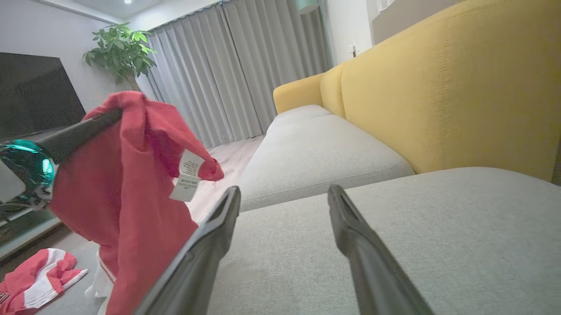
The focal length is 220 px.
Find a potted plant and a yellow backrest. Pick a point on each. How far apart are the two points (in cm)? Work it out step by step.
Potted plant: at (118, 53), depth ≈ 259.4 cm
Yellow backrest: at (438, 87), depth ≈ 47.1 cm
Offset in the image plane ≈ 271.3 cm
Depth offset = 259.4 - 47.1 = 212.3 cm
Distance = sqrt(offset in the image plane^2 + depth offset^2) = sqrt(271.3^2 + 212.3^2) = 344.5 cm
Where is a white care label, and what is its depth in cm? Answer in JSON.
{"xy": [186, 179], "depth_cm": 24.6}
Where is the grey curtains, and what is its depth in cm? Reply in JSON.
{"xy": [228, 75], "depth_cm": 342.1}
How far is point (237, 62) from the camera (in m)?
3.34
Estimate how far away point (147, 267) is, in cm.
22.2
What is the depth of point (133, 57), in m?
2.70
